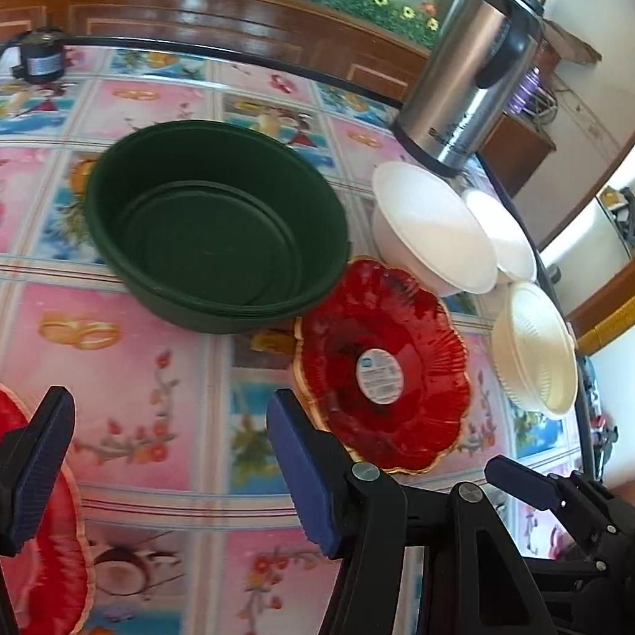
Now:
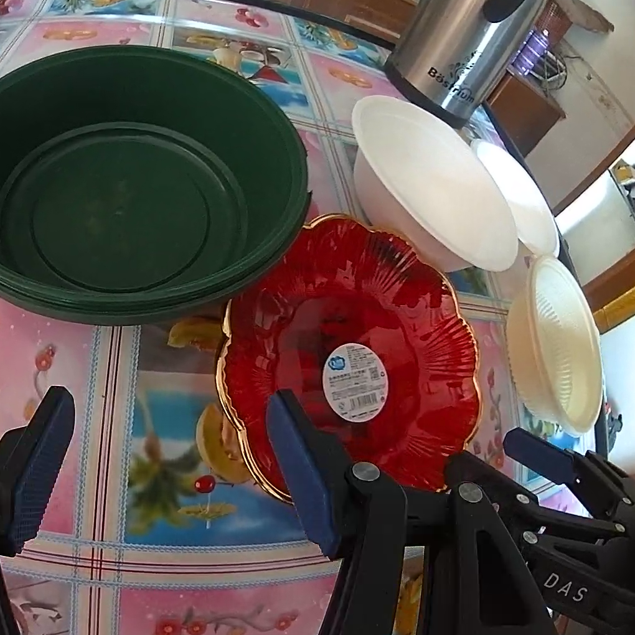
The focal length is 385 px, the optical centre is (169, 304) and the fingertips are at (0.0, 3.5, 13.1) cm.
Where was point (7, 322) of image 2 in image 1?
[131, 332]
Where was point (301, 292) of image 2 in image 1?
[340, 313]
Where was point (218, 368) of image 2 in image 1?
[295, 362]
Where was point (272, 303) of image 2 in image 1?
[321, 320]
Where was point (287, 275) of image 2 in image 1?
[331, 300]
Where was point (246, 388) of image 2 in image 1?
[313, 375]
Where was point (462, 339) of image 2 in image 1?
[454, 345]
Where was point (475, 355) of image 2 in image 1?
[466, 358]
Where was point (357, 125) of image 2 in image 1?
[376, 186]
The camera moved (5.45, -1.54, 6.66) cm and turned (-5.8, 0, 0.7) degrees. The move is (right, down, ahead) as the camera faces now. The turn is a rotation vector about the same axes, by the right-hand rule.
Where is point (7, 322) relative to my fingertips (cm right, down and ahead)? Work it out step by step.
In image 1: (131, 332)
Lens distortion: too large to triangulate
Estimated depth ≈ 17.6 cm
Right of the camera ≈ -7.9 cm
Down from the camera ≈ 0.9 cm
Offset = (right, down, depth) - fingertips = (-7.9, 0.9, 17.6) - (0.0, 3.5, 13.1) = (-7.9, -2.6, 4.5) cm
Is that point where the fingertips would close? no
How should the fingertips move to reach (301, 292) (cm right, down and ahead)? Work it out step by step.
In image 1: (340, 313)
Lens distortion: too large to triangulate
Estimated depth ≈ 19.0 cm
Right of the camera ≈ 6.8 cm
Down from the camera ≈ -0.6 cm
Offset = (right, down, depth) - fingertips = (6.8, -0.6, 19.0) - (0.0, 3.5, 13.1) = (6.8, -4.1, 5.9) cm
Is that point where the fingertips would close? no
